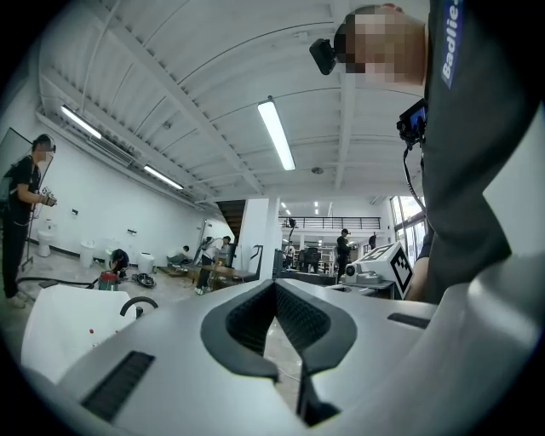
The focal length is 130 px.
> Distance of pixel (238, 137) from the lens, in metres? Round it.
2.0
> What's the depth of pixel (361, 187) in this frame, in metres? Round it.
2.7
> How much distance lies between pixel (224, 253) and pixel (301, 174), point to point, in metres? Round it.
3.7
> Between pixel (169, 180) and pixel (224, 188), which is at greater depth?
pixel (224, 188)
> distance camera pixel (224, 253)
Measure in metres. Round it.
4.5
